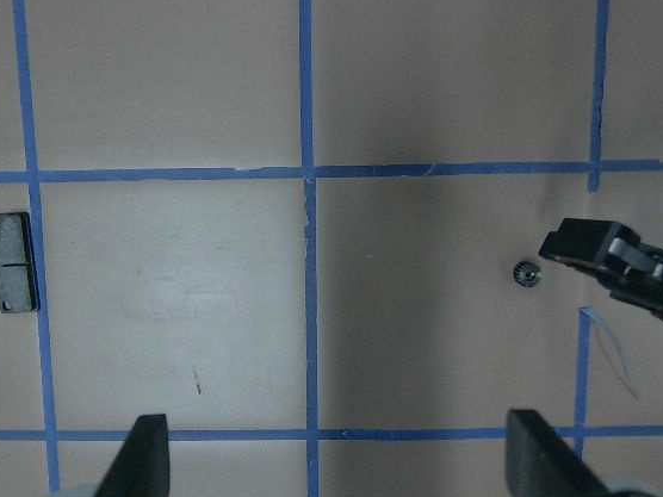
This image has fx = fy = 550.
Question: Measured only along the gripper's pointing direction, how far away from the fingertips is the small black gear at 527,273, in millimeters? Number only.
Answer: 318

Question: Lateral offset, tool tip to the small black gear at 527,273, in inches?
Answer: 7.5 right

